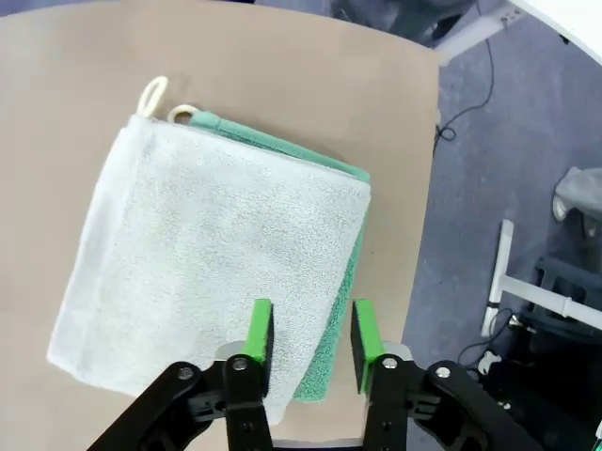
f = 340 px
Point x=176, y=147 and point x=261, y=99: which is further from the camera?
Point x=261, y=99.
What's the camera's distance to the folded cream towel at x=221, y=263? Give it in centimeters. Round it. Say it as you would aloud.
Twenty centimetres.
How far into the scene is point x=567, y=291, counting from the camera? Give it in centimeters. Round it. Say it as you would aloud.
One hundred sixteen centimetres.
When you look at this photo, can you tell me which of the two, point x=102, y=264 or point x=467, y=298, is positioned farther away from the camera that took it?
Point x=467, y=298.
